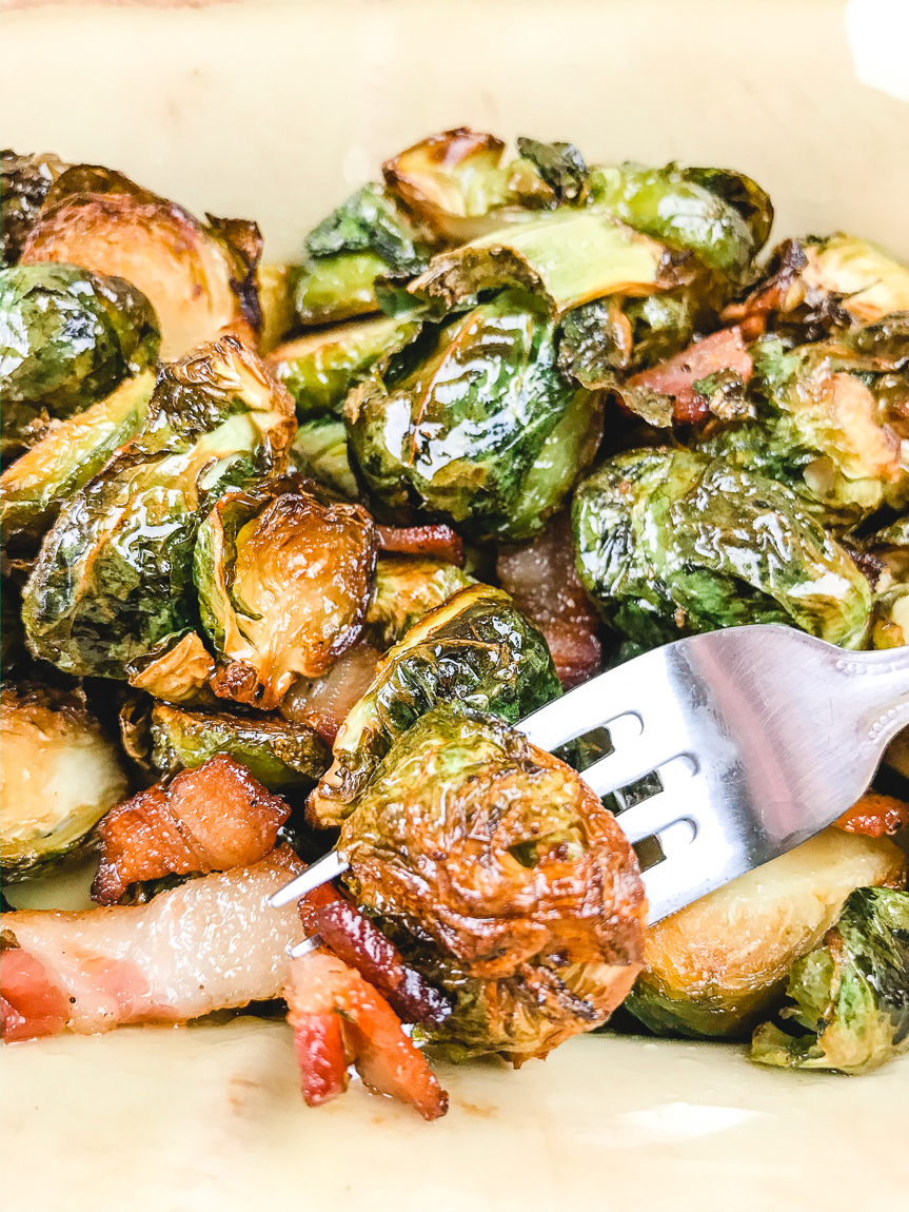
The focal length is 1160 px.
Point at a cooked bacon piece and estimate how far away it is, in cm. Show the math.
Location: (186, 826)
Edges: (102, 861), (276, 795)
Apparent size = sqrt((276 - 102)**2 + (861 - 795)**2) = 186 px
Real size ~ 2.2 cm
Depth = focal length * real size / apparent size = 1160 * 2.2 / 186 = 13.7 cm
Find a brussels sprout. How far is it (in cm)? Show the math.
Location: (498, 883)
Edges: (411, 728), (578, 1029)
Apparent size = sqrt((578 - 411)**2 + (1029 - 728)**2) = 344 px
Real size ~ 3.4 cm
Depth = focal length * real size / apparent size = 1160 * 3.4 / 344 = 11.5 cm
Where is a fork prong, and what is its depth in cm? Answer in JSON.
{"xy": [311, 879], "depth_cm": 12.0}
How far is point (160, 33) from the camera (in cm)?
17.3
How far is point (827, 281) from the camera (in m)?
0.158
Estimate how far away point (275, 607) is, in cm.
13.5
